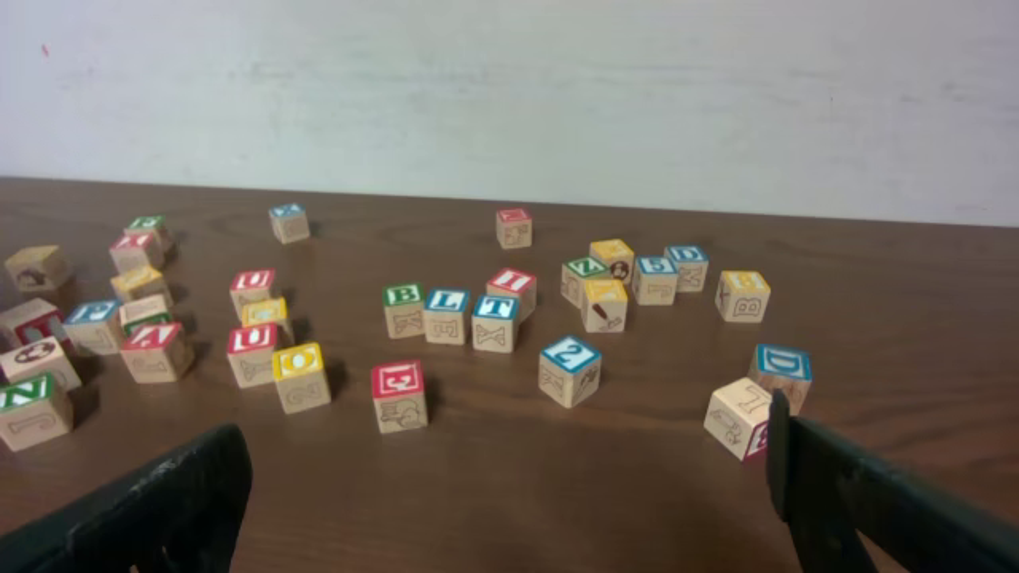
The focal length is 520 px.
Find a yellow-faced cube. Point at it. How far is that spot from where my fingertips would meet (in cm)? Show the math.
Where the fingertips would meet: pixel (503, 474), depth ≈ 9.5 cm
Yellow-faced cube: pixel (744, 292), depth ≈ 40.1 cm
Forward = object depth - fingertip depth = 40.1 - 9.5 = 30.6 cm
Right of the fingertips ≈ 18.7 cm
Down from the fingertips ≈ -2.9 cm
Total distance = sqrt(forward^2 + right^2 + down^2) = sqrt(30.6^2 + 18.7^2 + (-2.9)^2) = 36.0 cm
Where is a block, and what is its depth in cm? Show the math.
Pixel: (398, 379)
Opposite edges: (395, 364), (404, 429)
Size in the image = sqrt((404 - 395)^2 + (429 - 364)^2) = 66 px
Actual size ≈ 4.0 cm
Depth = focal length * actual size / size in the image = 520 * 4.0 / 66 = 31.5 cm
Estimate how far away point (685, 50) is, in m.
0.519
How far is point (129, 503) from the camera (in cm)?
6.4
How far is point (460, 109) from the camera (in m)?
0.581
